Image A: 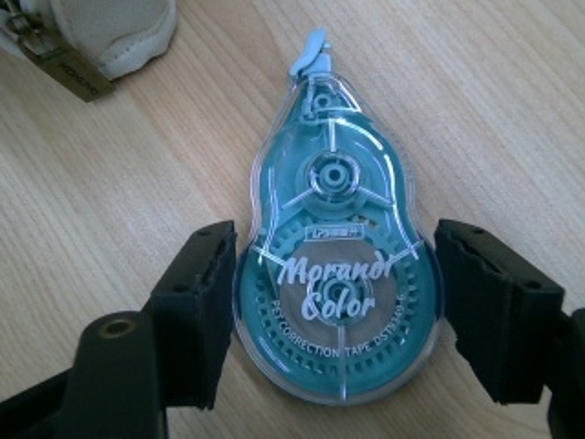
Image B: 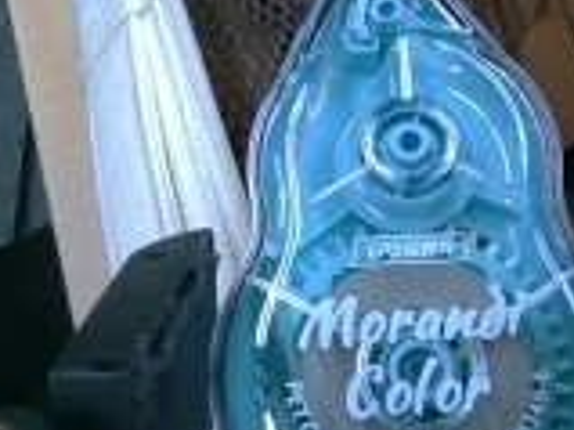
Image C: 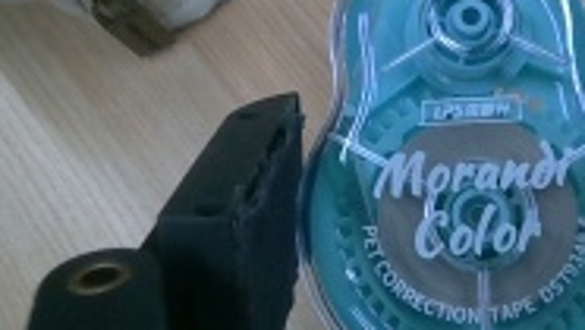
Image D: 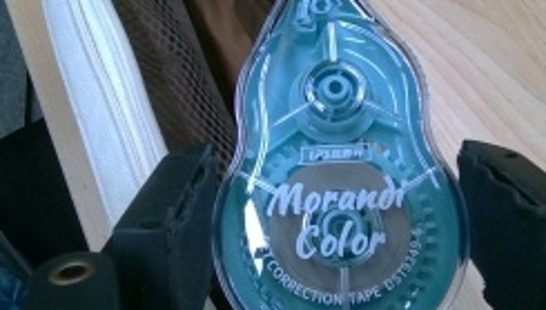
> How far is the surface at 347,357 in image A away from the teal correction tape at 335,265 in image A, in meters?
0.019
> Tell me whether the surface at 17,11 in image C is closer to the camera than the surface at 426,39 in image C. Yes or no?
no
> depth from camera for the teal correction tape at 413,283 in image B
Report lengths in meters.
0.085
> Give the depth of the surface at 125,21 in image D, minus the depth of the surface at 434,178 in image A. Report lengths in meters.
0.093
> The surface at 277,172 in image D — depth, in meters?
0.087
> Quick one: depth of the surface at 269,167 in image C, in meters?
0.082
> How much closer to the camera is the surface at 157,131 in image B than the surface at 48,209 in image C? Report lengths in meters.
0.034
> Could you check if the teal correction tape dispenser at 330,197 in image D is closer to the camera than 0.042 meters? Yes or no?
no
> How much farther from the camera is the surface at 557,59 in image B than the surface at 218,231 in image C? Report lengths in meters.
0.069
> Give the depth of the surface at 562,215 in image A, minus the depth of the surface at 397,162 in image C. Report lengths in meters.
0.025
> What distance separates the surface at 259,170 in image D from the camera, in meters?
0.088
